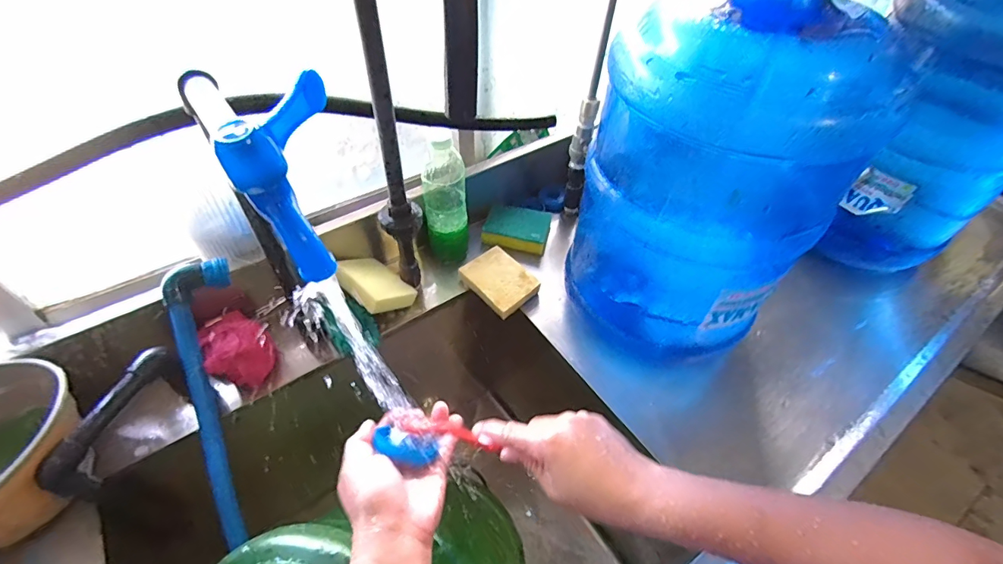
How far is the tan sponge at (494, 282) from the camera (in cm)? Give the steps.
Opposite edges: (474, 258), (524, 303)
Actual span ≈ 9.9 cm
Span in pixels = √((524 − 474)² + (303 − 258)²) = 67 px
Focal length ≈ 450 px
Distance from the camera = focal length × actual span ÷ span in pixels = 450 × 9.9 ÷ 67 = 66.5 cm
